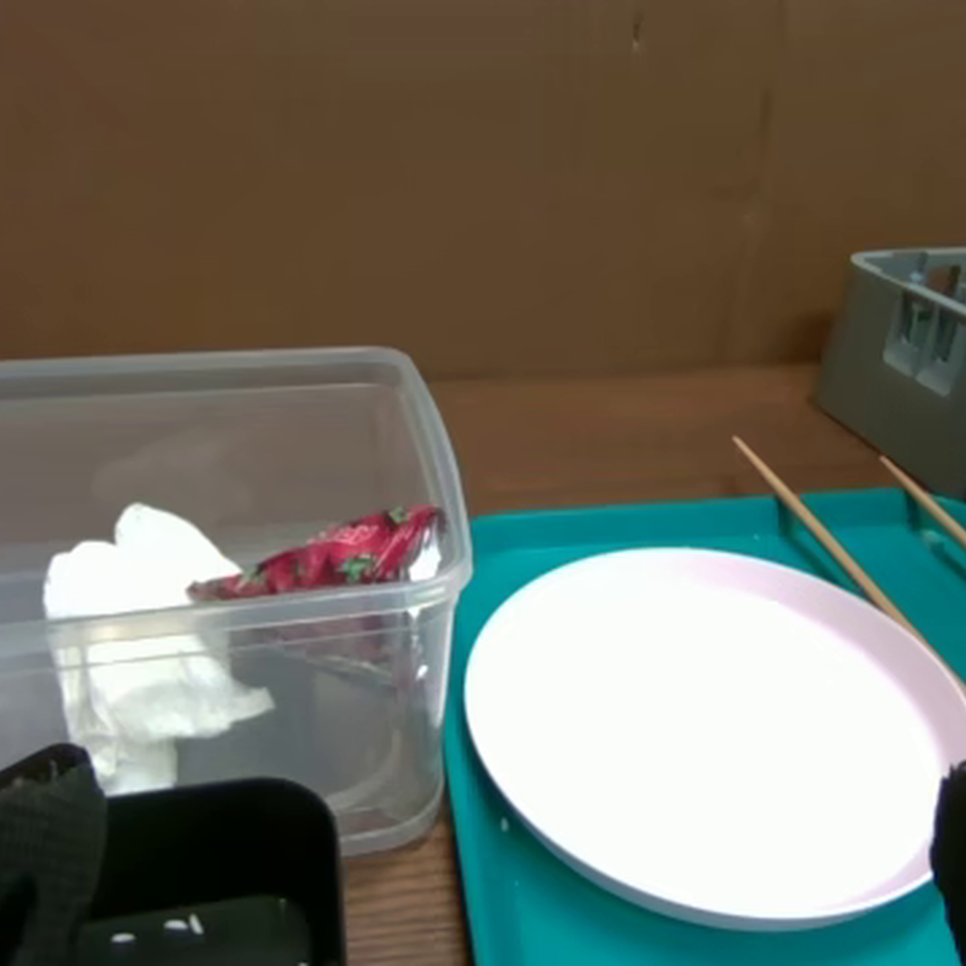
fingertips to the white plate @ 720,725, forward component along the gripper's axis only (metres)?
About 0.187 m

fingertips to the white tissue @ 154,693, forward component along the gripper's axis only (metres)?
About 0.118 m

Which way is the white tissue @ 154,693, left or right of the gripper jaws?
Left

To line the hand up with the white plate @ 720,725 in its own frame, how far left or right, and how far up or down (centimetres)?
7.5 cm to the right, 15.6 cm down

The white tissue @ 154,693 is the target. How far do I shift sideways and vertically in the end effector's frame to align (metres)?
0.101 m to the left, 0.084 m down

